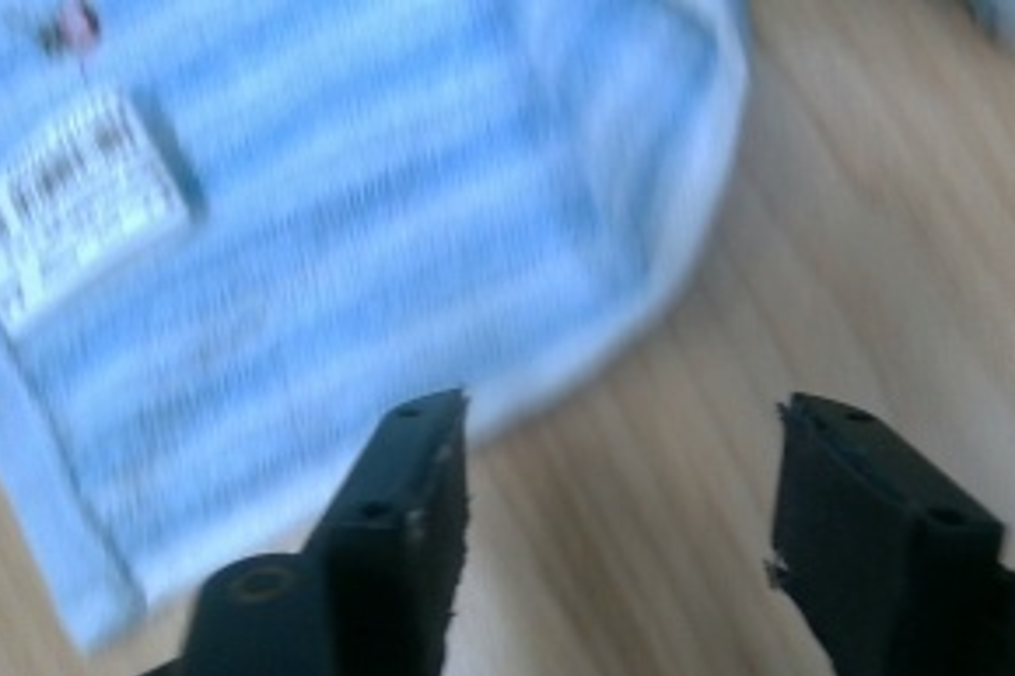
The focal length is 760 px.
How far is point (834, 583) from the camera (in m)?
0.084
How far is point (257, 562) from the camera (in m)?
0.071
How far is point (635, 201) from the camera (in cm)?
13.8
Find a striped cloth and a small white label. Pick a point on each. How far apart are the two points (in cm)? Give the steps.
Striped cloth: at (453, 155), depth ≈ 13.9 cm
Small white label: at (78, 201), depth ≈ 14.0 cm
Difference in the image plane ≈ 7.0 cm
Depth difference = 14.0 - 13.9 = 0.1 cm
Distance = √(difference in the image plane² + depth difference²) = √(7.0² + 0.1²) = 7.0 cm
